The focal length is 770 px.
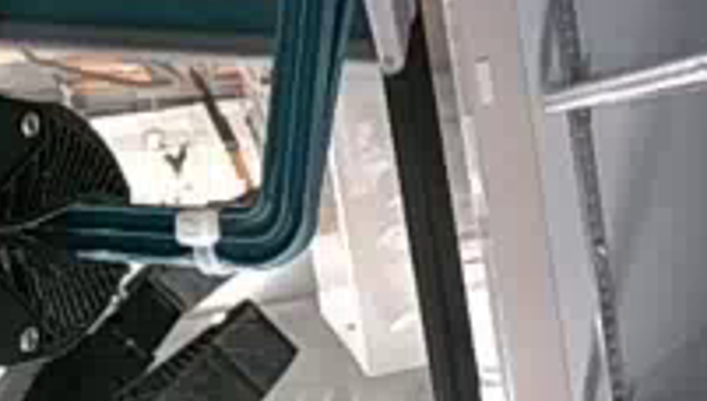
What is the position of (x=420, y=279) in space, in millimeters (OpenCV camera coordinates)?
(56, 67, 640)

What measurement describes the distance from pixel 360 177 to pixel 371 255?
7.2 centimetres

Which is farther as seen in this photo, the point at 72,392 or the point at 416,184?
the point at 416,184

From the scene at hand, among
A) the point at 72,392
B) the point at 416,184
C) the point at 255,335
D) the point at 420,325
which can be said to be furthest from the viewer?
the point at 420,325

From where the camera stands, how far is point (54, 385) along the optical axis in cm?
29.4

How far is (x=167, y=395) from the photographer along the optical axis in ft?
0.808

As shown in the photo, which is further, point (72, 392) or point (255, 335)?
point (72, 392)

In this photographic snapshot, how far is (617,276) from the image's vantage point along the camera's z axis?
2.107 feet

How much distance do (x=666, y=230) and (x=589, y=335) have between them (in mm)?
113

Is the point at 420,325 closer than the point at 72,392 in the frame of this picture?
No

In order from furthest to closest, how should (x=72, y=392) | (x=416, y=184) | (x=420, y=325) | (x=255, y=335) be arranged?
(x=420, y=325) → (x=416, y=184) → (x=72, y=392) → (x=255, y=335)

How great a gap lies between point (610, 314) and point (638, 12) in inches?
10.04

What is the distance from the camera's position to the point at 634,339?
646 millimetres

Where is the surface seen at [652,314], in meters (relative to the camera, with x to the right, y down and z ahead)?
(0.257, 0.099, 0.648)

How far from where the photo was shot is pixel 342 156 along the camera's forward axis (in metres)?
0.707

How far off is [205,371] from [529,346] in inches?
17.21

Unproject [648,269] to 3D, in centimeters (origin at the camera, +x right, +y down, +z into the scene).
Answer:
(25.3, 5.9, 64.7)

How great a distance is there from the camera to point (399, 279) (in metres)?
0.706

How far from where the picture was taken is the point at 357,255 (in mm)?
706

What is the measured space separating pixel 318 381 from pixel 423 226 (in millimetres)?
200

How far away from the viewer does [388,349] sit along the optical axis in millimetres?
720

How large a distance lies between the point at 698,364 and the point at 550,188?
20.8cm

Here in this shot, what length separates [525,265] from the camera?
2.064 ft
